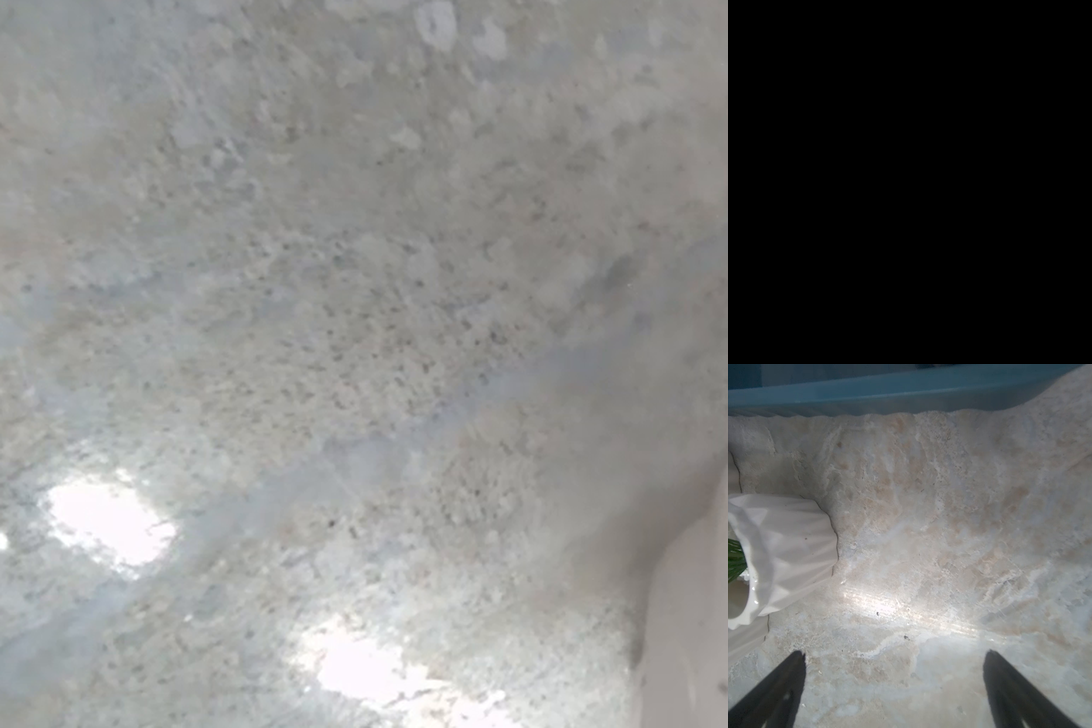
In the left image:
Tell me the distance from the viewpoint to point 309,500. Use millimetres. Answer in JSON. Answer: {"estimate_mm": 150}
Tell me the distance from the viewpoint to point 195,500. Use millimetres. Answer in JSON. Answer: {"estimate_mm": 152}
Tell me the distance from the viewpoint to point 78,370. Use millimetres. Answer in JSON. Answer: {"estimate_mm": 151}
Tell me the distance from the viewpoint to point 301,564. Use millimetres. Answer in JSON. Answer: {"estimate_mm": 152}
